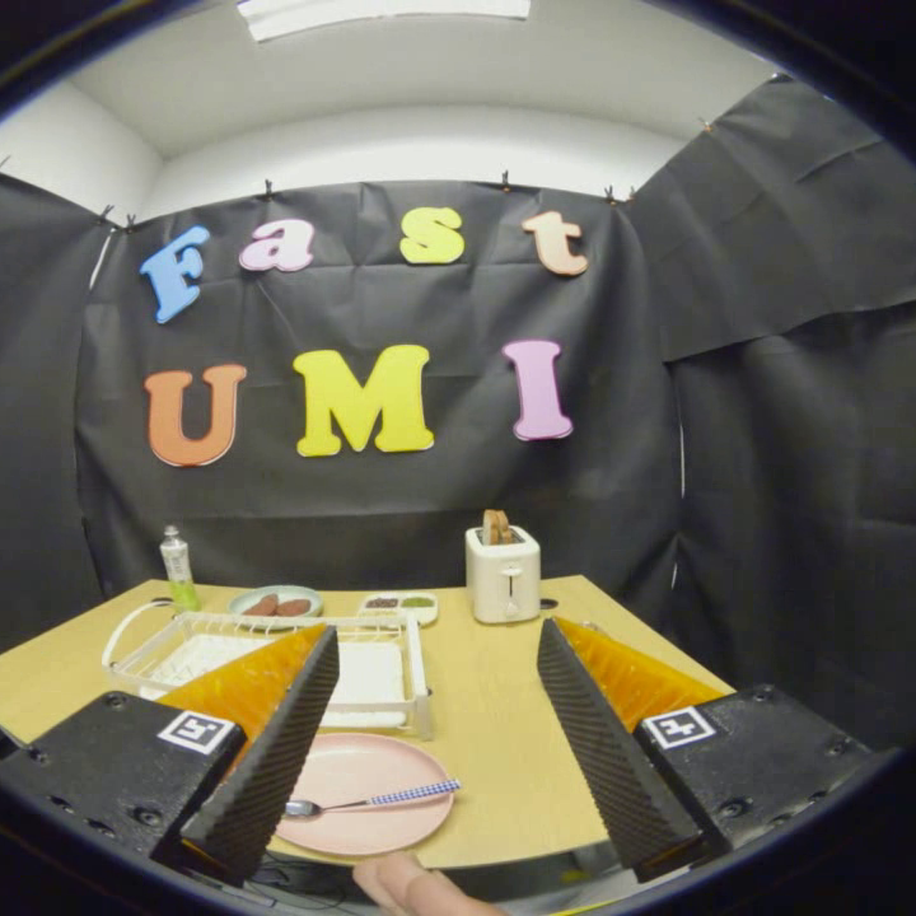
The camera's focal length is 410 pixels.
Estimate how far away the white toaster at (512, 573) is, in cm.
73.1
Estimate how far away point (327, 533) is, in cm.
96.9
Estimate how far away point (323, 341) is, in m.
0.963
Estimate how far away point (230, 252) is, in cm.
92.2
